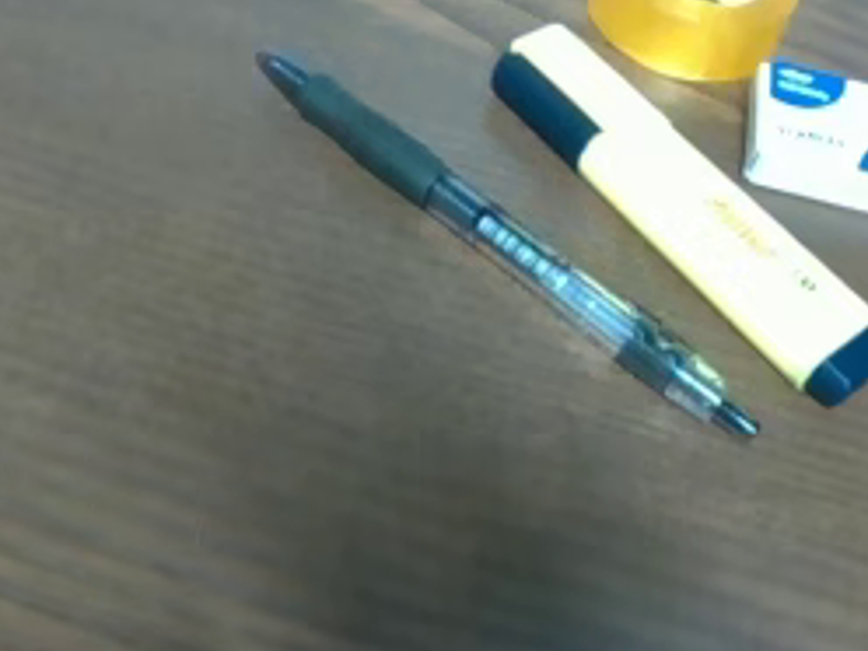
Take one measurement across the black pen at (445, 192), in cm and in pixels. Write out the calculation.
Actual size ≈ 14.4 cm
Endpoints: (265, 53), (755, 432)
Apparent size = √((755 − 265)² + (432 − 53)²) = 619 px
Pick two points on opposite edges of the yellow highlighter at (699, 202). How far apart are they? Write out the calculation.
Actual size ≈ 2.3 cm
Endpoints: (657, 246), (726, 176)
Apparent size = √((726 − 657)² + (246 − 176)²) = 98 px
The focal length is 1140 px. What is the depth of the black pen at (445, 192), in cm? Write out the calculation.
Distance = focal length × actual size / apparent size = 1140 × 14.4 / 619 = 26.5 cm
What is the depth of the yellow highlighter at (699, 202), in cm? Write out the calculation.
Distance = focal length × actual size / apparent size = 1140 × 2.3 / 98 = 26.8 cm
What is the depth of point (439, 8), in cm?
29.8
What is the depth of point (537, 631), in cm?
21.0
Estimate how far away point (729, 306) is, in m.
0.252
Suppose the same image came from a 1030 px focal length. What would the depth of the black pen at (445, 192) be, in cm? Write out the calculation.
Distance = focal length × actual size / apparent size = 1030 × 14.4 / 619 = 24.0 cm
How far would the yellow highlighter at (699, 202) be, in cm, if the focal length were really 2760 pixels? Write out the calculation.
Distance = focal length × actual size / apparent size = 2760 × 2.3 / 98 = 64.8 cm
